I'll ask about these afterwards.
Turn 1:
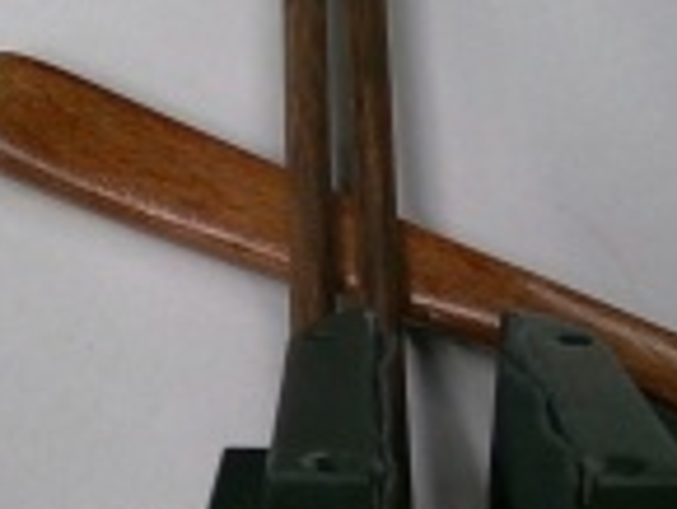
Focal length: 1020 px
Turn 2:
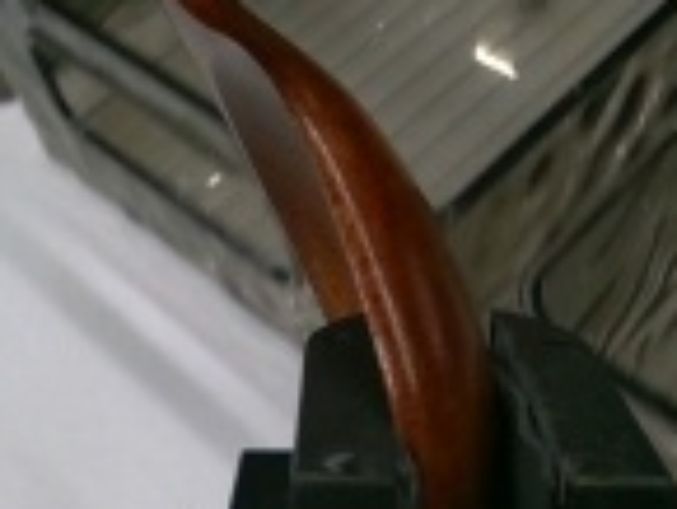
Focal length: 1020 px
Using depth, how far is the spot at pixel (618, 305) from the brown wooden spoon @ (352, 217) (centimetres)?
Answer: 13.3 cm
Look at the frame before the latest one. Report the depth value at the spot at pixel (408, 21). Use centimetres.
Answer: 14.0 cm
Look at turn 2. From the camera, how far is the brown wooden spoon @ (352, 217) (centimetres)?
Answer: 9.4 cm
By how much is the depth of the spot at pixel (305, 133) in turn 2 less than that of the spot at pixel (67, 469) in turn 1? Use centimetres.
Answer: 2.4 cm
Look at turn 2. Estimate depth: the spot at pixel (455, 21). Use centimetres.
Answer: 29.9 cm
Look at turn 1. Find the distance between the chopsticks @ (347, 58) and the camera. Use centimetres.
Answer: 12.6 cm
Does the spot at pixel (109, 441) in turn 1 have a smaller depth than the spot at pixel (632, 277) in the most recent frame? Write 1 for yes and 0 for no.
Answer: 1
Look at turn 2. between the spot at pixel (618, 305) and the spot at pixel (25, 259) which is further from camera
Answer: the spot at pixel (25, 259)
